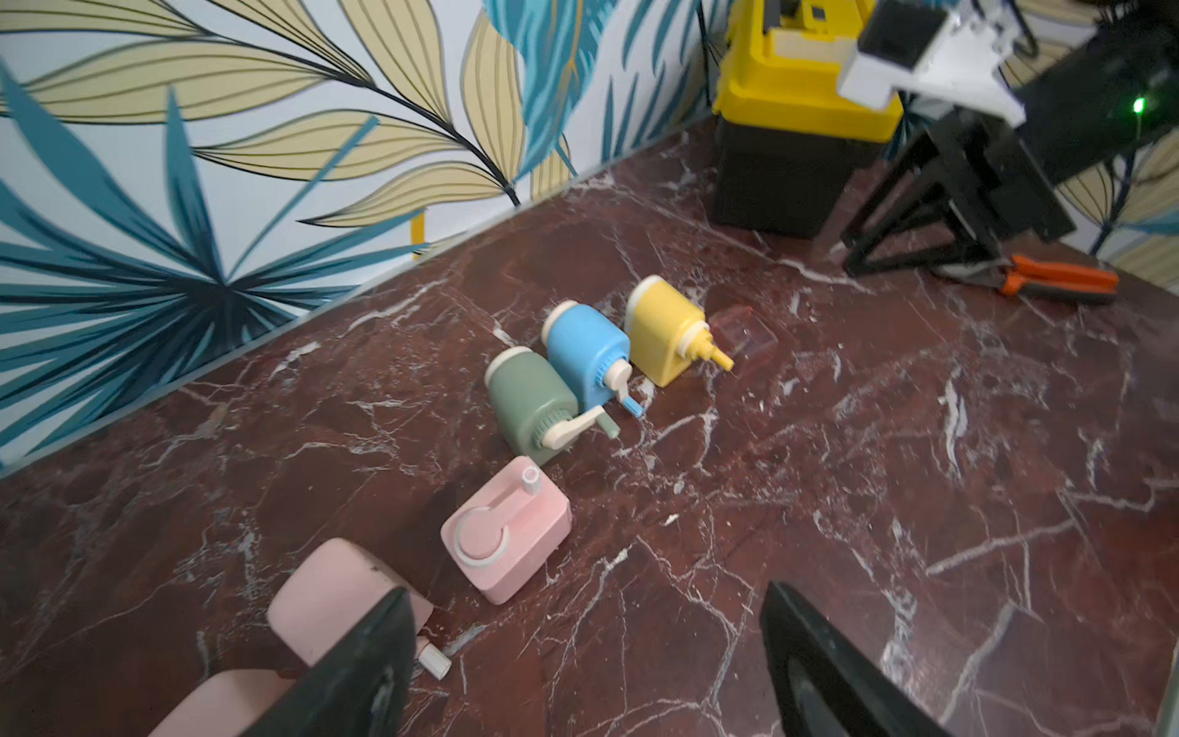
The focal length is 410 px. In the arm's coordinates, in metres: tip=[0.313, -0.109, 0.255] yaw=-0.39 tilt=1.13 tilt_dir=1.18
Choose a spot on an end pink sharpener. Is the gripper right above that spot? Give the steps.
End pink sharpener: pixel (509, 526)
Spot straight below the gripper: (586, 674)
Gap right in the image ~ -0.051 m
Gap up in the image ~ 0.071 m
Image right, in the arm's axes = (cos(yaw), sin(yaw)) = (cos(-0.39), sin(-0.39)) = (0.925, -0.380)
Image up, in the arm's axes = (-sin(yaw), cos(yaw)) = (0.380, 0.925)
Move = gap right * image right + gap up * image up = -0.051 * (0.925, -0.380) + 0.071 * (0.380, 0.925) = (-0.020, 0.085) m
Goal = tip + move = (0.313, -0.109) + (-0.020, 0.085) = (0.293, -0.024) m
Distance to move = sqrt((-0.020)**2 + 0.085**2) = 0.087 m
Lined up (within 0.02 m)? 0.087 >= 0.02, so no
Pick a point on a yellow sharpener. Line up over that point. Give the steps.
Yellow sharpener: pixel (669, 333)
Spot straight below the gripper: (586, 674)
Gap right in the image ~ 0.071 m
Gap up in the image ~ 0.224 m
Image right, in the arm's axes = (cos(yaw), sin(yaw)) = (cos(-0.39), sin(-0.39)) = (0.925, -0.380)
Image up, in the arm's axes = (-sin(yaw), cos(yaw)) = (0.380, 0.925)
Move = gap right * image right + gap up * image up = 0.071 * (0.925, -0.380) + 0.224 * (0.380, 0.925) = (0.151, 0.180) m
Goal = tip + move = (0.313, -0.109) + (0.151, 0.180) = (0.464, 0.071) m
Distance to move = sqrt(0.151**2 + 0.180**2) = 0.235 m
Lined up before moving (within 0.02 m)? 0.235 >= 0.02, so no
